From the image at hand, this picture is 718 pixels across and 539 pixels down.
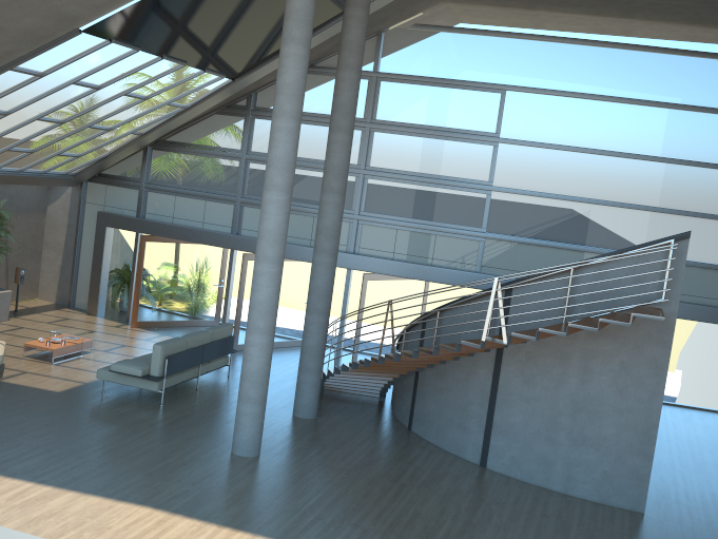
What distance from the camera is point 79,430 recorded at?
12244mm

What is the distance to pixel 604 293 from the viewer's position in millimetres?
12093

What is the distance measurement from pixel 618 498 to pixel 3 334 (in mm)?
11309

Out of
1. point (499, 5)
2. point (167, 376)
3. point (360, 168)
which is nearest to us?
point (167, 376)

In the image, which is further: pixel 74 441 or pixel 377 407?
pixel 377 407

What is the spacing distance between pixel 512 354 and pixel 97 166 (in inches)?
422

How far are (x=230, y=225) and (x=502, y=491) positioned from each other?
8.98 metres

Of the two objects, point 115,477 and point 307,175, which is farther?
point 307,175

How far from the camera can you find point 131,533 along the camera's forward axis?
9272 millimetres

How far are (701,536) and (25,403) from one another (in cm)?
912

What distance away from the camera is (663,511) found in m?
12.3

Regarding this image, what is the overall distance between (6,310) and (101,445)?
307 inches

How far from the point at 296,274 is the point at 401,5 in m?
6.01

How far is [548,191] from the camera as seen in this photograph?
17.3 m

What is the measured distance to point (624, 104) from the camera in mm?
16950

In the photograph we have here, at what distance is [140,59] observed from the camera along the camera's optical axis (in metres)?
14.3

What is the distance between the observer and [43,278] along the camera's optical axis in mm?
21299

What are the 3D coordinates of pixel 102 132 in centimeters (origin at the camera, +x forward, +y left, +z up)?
(1749, 484, 259)

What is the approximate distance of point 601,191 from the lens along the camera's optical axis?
1712 cm

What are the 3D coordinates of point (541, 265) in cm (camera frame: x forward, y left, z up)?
(1740, -337, 8)

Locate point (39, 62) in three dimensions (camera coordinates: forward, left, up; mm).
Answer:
(12966, 4485, 2902)

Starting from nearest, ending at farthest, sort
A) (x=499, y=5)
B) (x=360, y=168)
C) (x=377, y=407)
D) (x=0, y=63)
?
(x=0, y=63) < (x=377, y=407) < (x=499, y=5) < (x=360, y=168)

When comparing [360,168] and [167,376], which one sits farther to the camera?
[360,168]
